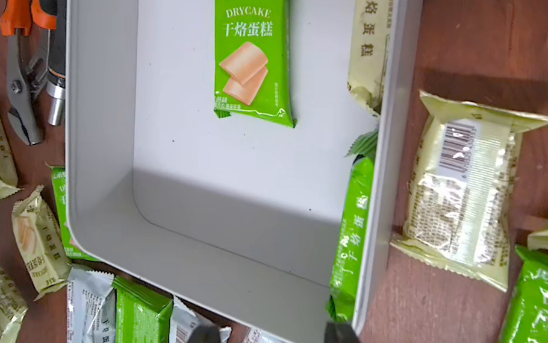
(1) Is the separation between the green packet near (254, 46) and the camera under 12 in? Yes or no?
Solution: yes
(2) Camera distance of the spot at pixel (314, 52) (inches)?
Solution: Approximately 8.7 in.
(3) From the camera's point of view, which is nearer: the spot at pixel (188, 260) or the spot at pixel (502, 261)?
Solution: The spot at pixel (502, 261), by the look of it.
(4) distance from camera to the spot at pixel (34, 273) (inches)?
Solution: Looks like 14.8 in.
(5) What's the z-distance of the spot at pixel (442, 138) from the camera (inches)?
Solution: About 7.4 in.
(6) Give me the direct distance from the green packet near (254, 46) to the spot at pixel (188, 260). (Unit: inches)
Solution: Somewhere around 5.0 in.
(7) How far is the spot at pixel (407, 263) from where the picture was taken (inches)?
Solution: Maybe 8.8 in.
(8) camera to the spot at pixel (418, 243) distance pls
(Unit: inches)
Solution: The spot at pixel (418, 243) sits about 8.1 in away.
